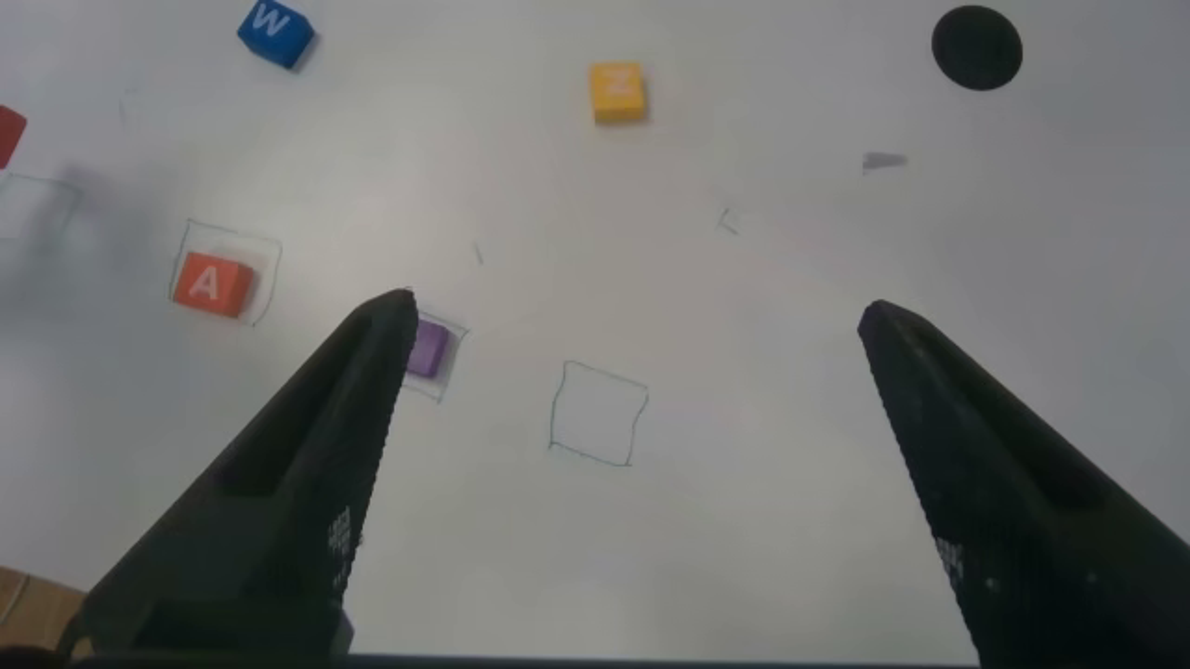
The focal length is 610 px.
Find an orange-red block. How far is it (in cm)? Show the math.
Position in the image: (212, 287)
Edges: (206, 309), (220, 259)
Span in pixels = sqrt((220 - 206)^2 + (309 - 259)^2) = 52 px
Physical span ≈ 2.8 cm
Depth = focal length * physical span / span in pixels = 610 * 2.8 / 52 = 32.8 cm
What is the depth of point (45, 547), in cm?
31.7
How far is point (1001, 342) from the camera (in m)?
0.357
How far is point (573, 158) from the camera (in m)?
0.361
